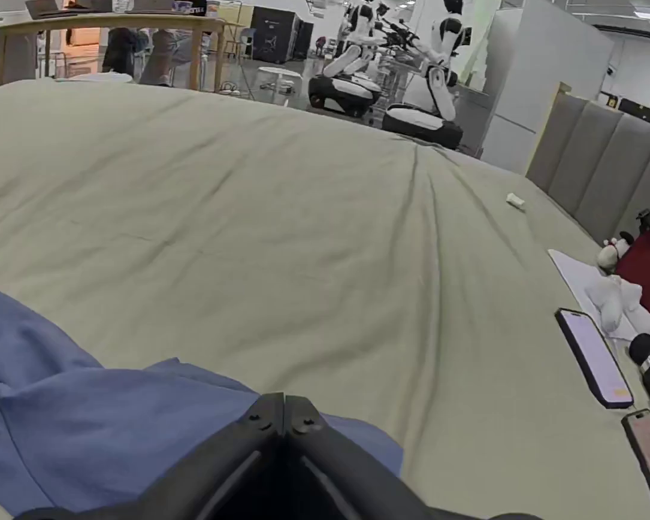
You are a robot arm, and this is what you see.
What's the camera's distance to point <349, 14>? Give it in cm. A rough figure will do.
300 centimeters
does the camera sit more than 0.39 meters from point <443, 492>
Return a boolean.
false
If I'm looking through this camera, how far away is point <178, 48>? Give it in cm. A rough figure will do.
208 centimeters
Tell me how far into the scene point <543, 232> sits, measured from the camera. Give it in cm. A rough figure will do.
65 centimeters
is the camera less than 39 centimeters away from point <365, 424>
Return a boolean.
true
